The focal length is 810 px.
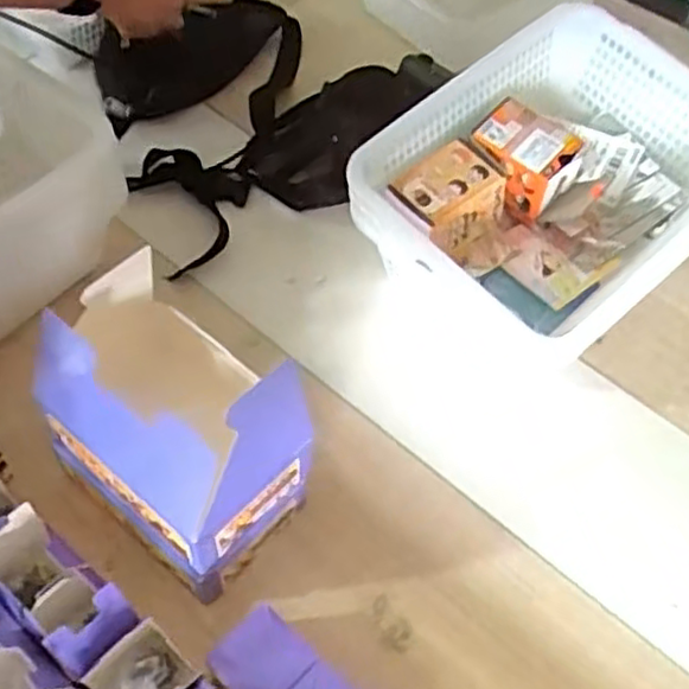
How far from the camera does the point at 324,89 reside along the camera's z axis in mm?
985

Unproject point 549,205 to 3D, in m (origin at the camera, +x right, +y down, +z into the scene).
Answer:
(0.211, -0.143, 0.824)

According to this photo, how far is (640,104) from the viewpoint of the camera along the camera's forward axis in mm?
880

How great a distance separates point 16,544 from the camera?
64.2cm

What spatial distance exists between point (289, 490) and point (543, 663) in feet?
0.825

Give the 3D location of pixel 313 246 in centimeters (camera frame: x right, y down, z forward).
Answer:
(-3.4, -10.8, 88.1)

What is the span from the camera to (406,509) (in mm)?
720

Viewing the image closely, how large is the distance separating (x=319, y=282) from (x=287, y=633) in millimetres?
381

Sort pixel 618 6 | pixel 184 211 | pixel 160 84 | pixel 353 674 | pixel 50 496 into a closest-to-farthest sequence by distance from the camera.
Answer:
pixel 353 674 → pixel 50 496 → pixel 184 211 → pixel 160 84 → pixel 618 6

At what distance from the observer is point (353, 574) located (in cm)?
68.6

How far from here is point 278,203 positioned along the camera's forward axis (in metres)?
0.937

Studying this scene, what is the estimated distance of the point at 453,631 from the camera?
2.192ft

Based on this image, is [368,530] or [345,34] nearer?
[368,530]

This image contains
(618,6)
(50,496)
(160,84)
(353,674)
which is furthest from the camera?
(618,6)

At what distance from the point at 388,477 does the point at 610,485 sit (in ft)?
0.677

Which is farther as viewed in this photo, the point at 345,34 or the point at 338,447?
the point at 345,34

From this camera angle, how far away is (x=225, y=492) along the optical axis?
1.853 feet

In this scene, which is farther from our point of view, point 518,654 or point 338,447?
point 338,447

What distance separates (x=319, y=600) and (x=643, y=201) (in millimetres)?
506

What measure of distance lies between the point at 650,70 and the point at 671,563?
513 millimetres

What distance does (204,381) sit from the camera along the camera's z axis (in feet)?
2.061

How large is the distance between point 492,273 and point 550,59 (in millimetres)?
251

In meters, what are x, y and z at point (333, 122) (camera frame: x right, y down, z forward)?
(-0.012, -0.261, 0.946)
